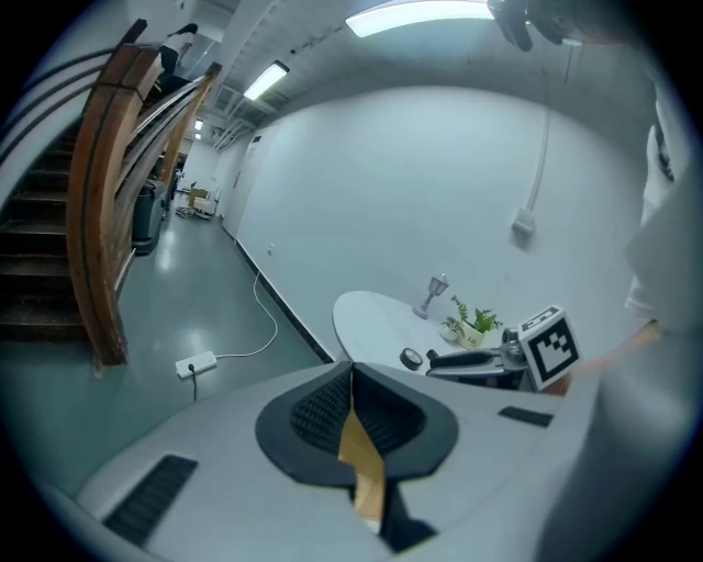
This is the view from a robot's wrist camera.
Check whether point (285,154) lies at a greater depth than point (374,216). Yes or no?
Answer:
Yes
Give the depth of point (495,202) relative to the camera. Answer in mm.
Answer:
589
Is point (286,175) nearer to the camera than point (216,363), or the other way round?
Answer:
point (216,363)
